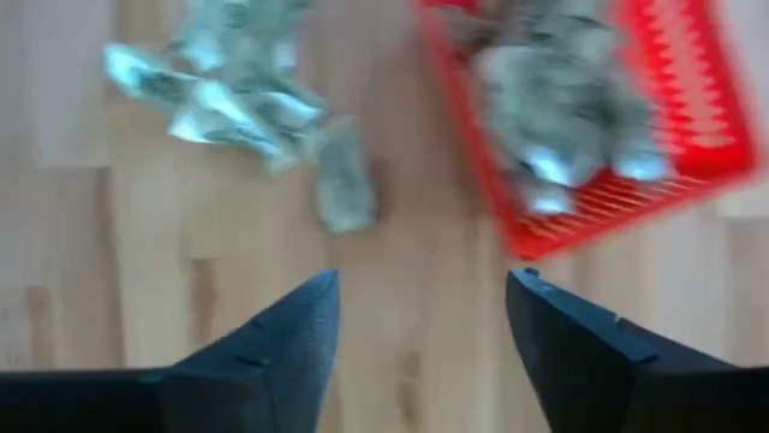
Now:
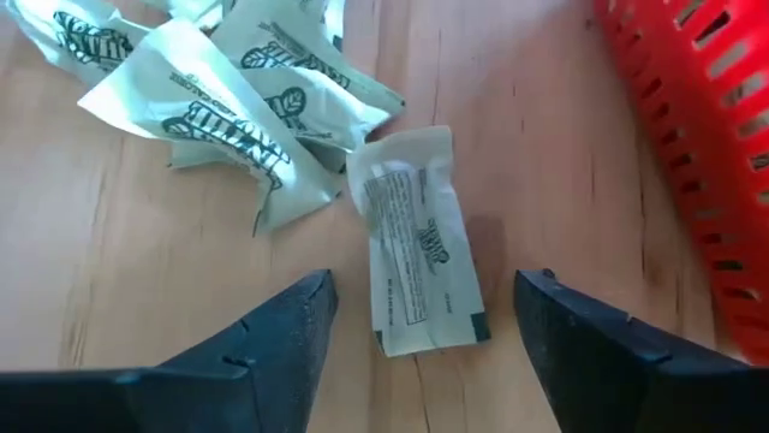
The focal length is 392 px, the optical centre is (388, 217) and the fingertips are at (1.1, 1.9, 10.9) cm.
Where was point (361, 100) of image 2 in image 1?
[307, 104]
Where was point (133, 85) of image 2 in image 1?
[195, 119]
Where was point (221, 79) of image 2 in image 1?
[236, 108]
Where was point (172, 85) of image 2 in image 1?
[210, 114]
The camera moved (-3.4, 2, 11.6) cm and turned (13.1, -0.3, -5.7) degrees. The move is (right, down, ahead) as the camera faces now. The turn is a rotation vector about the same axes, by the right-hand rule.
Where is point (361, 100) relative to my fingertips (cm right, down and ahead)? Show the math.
Match in image 1: (307, 104)
Lens distortion: small
Without the rotation = (307, 104) rotated by (-13.1, 0.3, 5.7) degrees = (319, 190)
Parallax in y = 190 − 100 = 90 px
Pixels from centre = 190 − 217 = -27 px
Depth = (focal length × move down − pixels from centre × move ahead) ÷ parallax = (392 × 2 − (-27) × 11.6) ÷ 90 = (784 − (-313.2)) ÷ 90 = 1097.2 ÷ 90 = 12.2 cm
Right of the camera = (x − centre x) × depth ÷ focal length = (361 − 388) × 12.2 ÷ 392 = -0.8 cm
Down from the camera = (y − centre y) × depth ÷ focal length = (100 − 217) × 12.2 ÷ 392 = -3.6 cm
From the fingertips = (right, down, depth) − fingertips = (-0.8, -3.6, 12.2) − (1.1, 1.9, 10.9) = (-1.9, -5.5, 1.3) cm
Between the fingers? no
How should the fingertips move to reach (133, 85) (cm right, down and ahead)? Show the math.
Match in image 1: (195, 119)
Lens distortion: small
Without the rotation = (195, 119) rotated by (-13.1, 0.3, 5.7) degrees = (210, 193)
Parallax in y = 193 − 85 = 108 px
Pixels from centre = 193 − 217 = -24 px
Depth = (focal length × move down − pixels from centre × move ahead) ÷ parallax = (392 × 2 − (-24) × 11.6) ÷ 108 = (784 − (-278.4)) ÷ 108 = 1062.4 ÷ 108 = 9.8 cm
Right of the camera = (x − centre x) × depth ÷ focal length = (133 − 388) × 9.8 ÷ 392 = -6.4 cm
Down from the camera = (y − centre y) × depth ÷ focal length = (85 − 217) × 9.8 ÷ 392 = -3.3 cm
From the fingertips = (right, down, depth) − fingertips = (-6.4, -3.3, 9.8) − (1.1, 1.9, 10.9) = (-7.5, -5.2, -1.1) cm
Between the fingers? no
